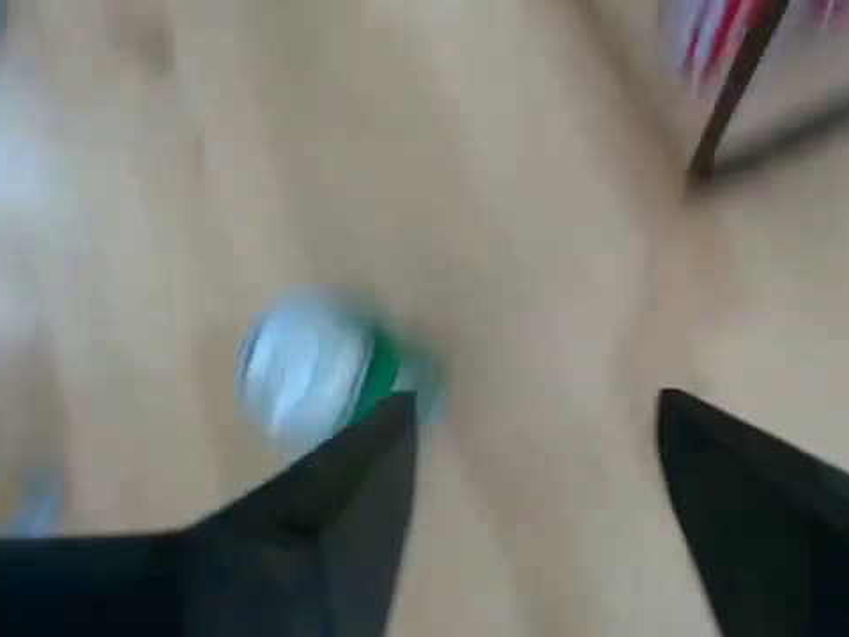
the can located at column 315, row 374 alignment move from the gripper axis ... left 77mm, down 42mm
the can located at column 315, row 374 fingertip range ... 136mm
